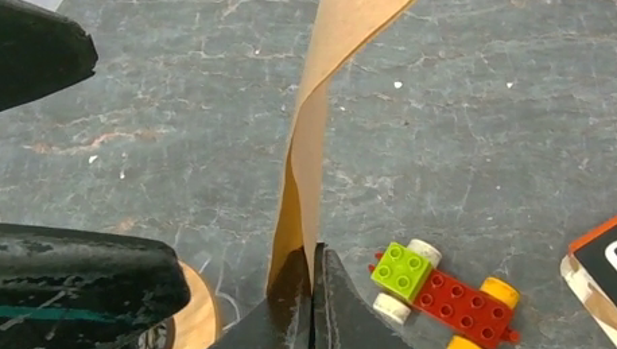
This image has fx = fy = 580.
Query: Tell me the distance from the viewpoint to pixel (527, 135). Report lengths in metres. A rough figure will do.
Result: It's roughly 0.48 metres from the lens.
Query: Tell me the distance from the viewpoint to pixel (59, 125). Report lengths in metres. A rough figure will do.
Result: It's roughly 0.65 metres from the lens.
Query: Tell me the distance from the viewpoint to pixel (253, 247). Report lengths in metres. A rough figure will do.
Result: It's roughly 0.51 metres from the lens.
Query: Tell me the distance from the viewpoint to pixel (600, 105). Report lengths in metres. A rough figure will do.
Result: It's roughly 0.47 metres from the lens.
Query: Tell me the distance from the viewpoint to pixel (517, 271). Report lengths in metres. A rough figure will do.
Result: It's roughly 0.43 metres from the lens.
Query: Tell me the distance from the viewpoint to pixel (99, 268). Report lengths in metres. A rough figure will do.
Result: It's roughly 0.08 metres from the lens.
